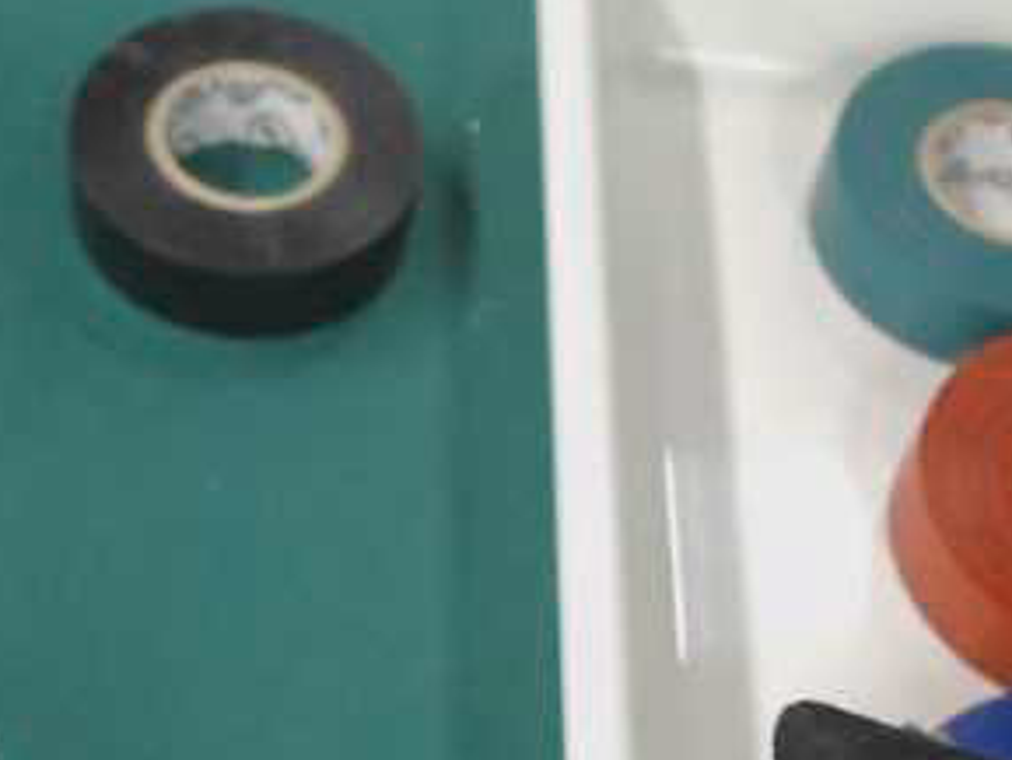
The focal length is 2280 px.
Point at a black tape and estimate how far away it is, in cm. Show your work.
Position in the image: (295, 264)
Opposite edges: (71, 169), (418, 169)
Apparent size = 418 - 71 = 347 px
Real size ≈ 6.3 cm
Depth = focal length · real size / apparent size = 2280 · 6.3 / 347 = 41.4 cm
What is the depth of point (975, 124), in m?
0.437
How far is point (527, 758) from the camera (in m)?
0.379
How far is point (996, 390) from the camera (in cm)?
40.3
